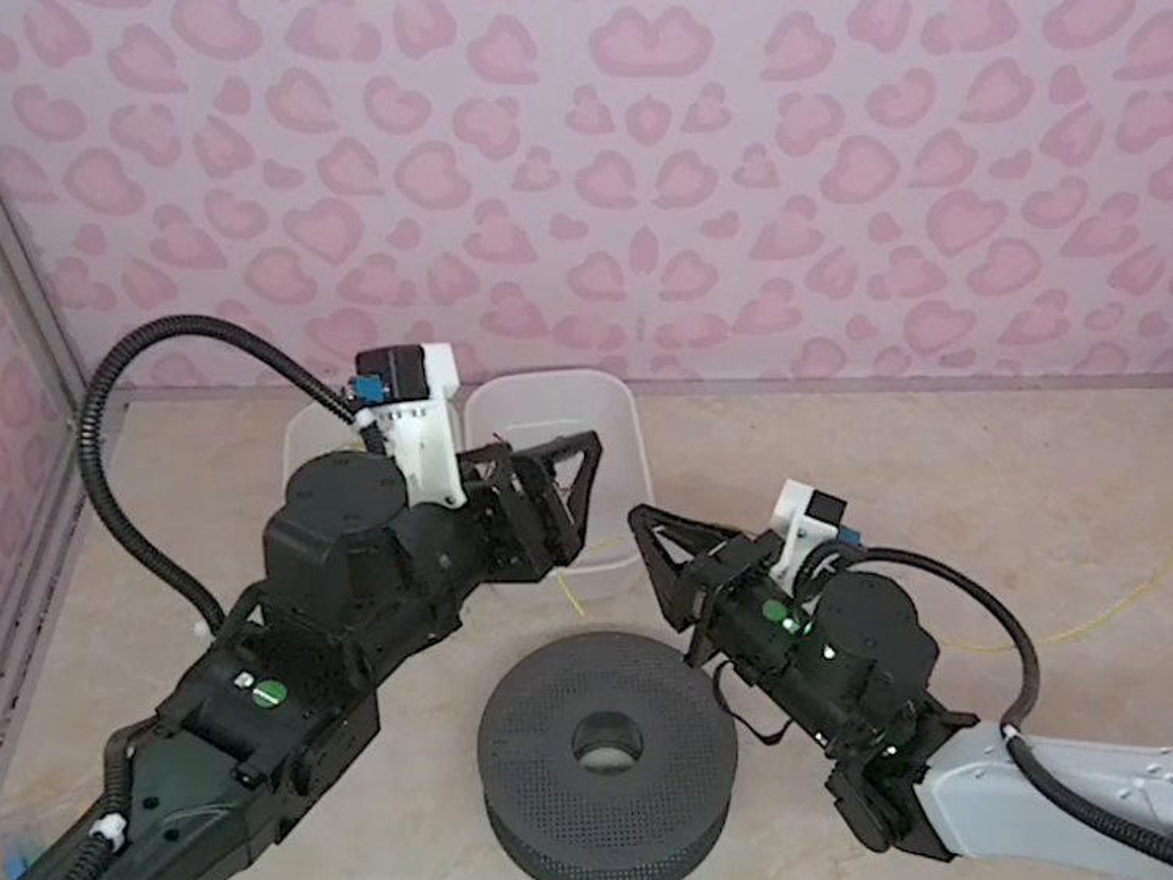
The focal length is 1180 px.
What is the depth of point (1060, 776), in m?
0.57
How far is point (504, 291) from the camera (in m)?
1.18
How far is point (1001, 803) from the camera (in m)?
0.62
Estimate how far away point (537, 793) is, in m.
0.88
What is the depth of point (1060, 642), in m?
0.79
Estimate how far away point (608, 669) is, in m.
0.94
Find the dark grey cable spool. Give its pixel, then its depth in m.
(627, 816), 0.863 m
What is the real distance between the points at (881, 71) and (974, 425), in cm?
38.3
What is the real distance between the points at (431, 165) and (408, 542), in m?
0.61
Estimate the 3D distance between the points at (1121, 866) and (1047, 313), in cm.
76.5
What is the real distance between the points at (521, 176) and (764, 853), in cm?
62.1
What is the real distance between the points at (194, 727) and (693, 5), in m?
0.71
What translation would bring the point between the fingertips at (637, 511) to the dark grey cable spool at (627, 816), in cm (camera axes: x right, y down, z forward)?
-0.5, 22.3, 4.5
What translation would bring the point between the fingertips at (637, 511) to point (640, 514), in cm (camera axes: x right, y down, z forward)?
0.2, 0.2, -0.6
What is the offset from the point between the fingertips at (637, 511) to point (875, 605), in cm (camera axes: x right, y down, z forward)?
12.7, 5.1, -15.2
